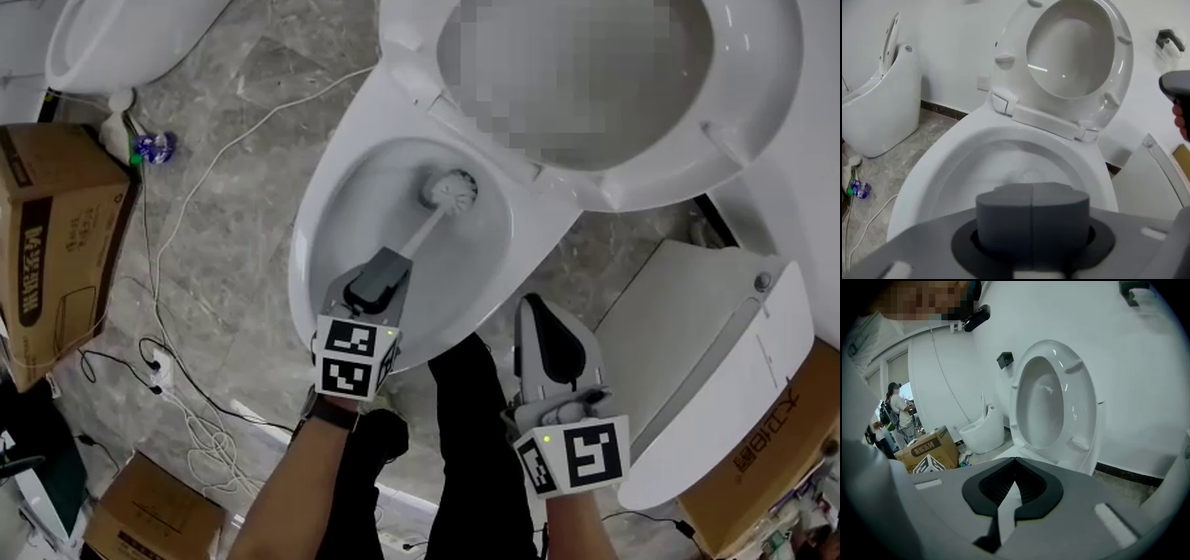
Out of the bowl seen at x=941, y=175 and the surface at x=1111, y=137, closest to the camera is the bowl seen at x=941, y=175.
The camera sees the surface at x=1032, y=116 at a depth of 271 mm.
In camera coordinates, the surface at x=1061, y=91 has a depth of 286 mm.
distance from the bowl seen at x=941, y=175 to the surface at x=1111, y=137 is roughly 943 mm
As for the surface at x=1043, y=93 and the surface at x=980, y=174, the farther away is the surface at x=980, y=174.
